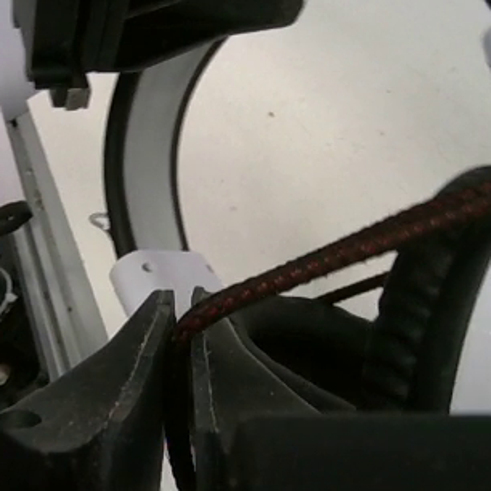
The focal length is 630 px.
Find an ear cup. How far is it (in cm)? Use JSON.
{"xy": [430, 291], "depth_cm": 13.2}
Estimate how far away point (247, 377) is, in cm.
9.2
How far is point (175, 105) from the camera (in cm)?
22.9
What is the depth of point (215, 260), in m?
0.49
